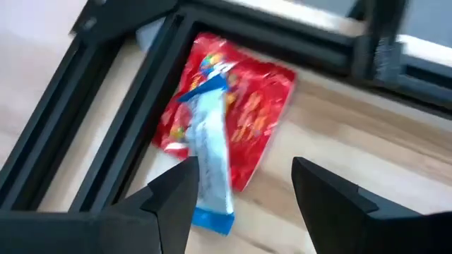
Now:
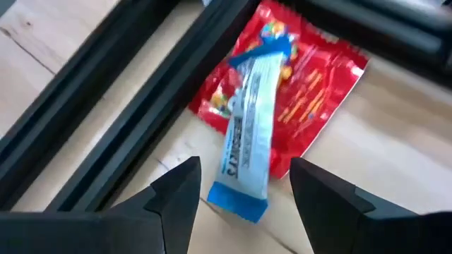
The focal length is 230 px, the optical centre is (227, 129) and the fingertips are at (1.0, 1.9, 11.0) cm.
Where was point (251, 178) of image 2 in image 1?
[216, 198]
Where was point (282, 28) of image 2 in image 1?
[218, 58]
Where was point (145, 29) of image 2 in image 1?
[97, 74]
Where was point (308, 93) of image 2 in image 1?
[252, 112]
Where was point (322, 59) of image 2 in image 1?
[258, 81]
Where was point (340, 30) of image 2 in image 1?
[268, 50]
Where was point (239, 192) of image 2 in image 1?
[207, 210]
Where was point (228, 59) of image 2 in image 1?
[177, 96]
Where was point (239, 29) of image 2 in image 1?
[182, 65]
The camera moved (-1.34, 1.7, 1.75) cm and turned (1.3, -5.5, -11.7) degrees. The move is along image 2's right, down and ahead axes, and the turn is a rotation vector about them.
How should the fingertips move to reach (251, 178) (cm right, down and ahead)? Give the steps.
Match in image 1: (216, 198)
Lens distortion: small
With the camera's turn undone = (216, 198) rotated by (-1.3, 5.5, 11.7) degrees = (224, 202)
Disparity in x = 224 - 251 = -27 px
Pixels from centre = 224 - 227 = -3 px
Depth = (focal length * move right - pixels from centre * move ahead) / disparity = (230 * (-1.34) - (-3) * 1.75) / (-27) = (-308.2 - (-5.25)) / (-27) = -302.95 / (-27) = 11.2 cm
Right of the camera = (x - centre x) * depth / focal length = (251 - 227) * 11.2 / 230 = 1.2 cm
Down from the camera = (y - centre y) * depth / focal length = (178 - 129) * 11.2 / 230 = 2.4 cm
From the fingertips = (right, down, depth) - fingertips = (1.2, 2.4, 11.2) - (1.0, 1.9, 11.0) = (0.2, 0.5, 0.2) cm
If I closed now, would that point be between the fingertips? yes
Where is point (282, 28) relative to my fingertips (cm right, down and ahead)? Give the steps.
Match in image 1: (218, 58)
Lens distortion: small
With the camera's turn undone = (218, 58) rotated by (-1.3, 5.5, 11.7) degrees = (254, 65)
Disparity in y = 65 - 28 = 37 px
Pixels from centre = 65 - 129 = -64 px
Depth = (focal length * move down - pixels from centre * move ahead) / disparity = (230 * 1.7 - (-64) * 1.75) / 37 = (391 - (-112)) / 37 = 503 / 37 = 13.6 cm
Right of the camera = (x - centre x) * depth / focal length = (282 - 227) * 13.6 / 230 = 3.3 cm
Down from the camera = (y - centre y) * depth / focal length = (28 - 129) * 13.6 / 230 = -6.0 cm
From the fingertips = (right, down, depth) - fingertips = (3.3, -6.0, 13.6) - (1.0, 1.9, 11.0) = (2.3, -7.9, 2.6) cm
If I closed now, would that point be between the fingertips? no
